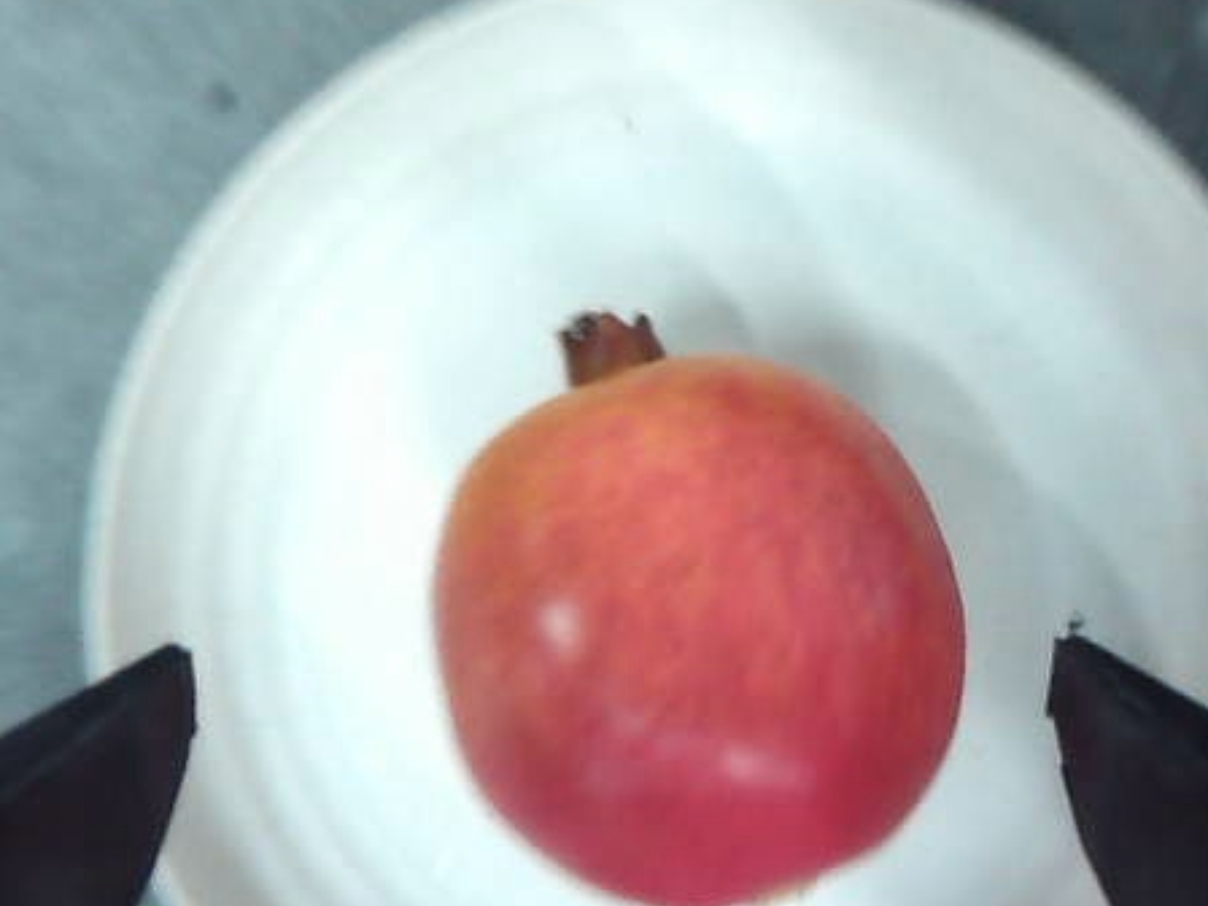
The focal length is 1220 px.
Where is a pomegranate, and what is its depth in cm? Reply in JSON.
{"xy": [699, 602], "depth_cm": 14.5}
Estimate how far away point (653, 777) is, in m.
0.143
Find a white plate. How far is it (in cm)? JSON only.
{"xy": [807, 163], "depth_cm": 21.9}
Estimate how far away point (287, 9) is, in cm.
24.8
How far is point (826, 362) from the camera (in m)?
0.222
